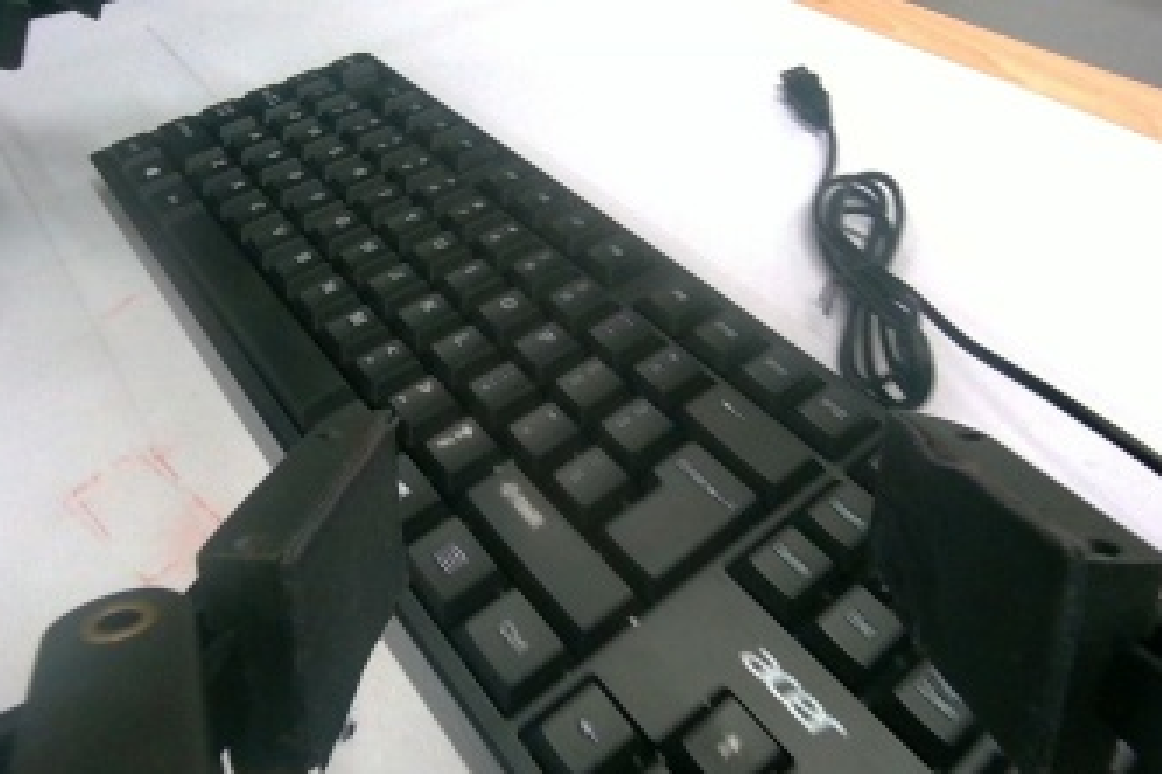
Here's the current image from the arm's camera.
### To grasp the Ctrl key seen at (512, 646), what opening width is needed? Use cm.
around 1.7 cm

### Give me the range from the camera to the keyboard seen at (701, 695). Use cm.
around 15.2 cm

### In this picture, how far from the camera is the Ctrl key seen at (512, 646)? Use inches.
around 6.1 in

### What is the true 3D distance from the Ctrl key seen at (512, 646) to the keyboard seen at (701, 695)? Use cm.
around 3.9 cm

